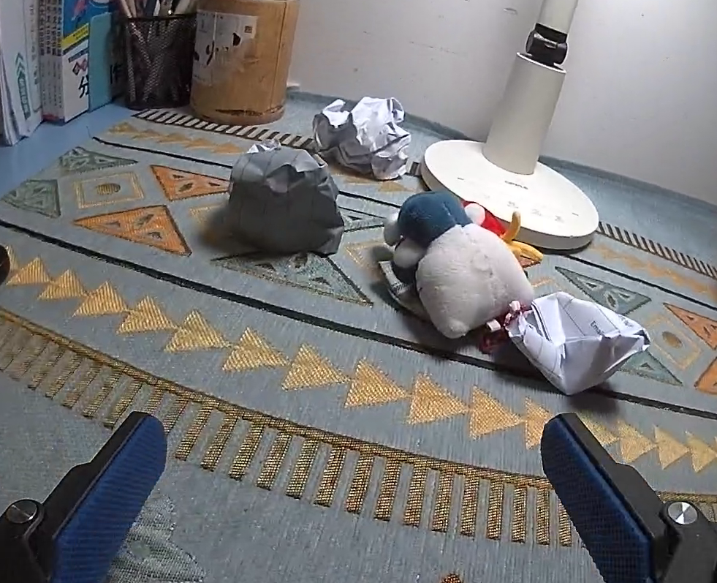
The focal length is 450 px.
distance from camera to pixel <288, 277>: 9.1 in
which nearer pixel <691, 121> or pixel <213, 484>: pixel <213, 484>
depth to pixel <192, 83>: 14.6 in
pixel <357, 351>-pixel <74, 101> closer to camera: pixel <357, 351>
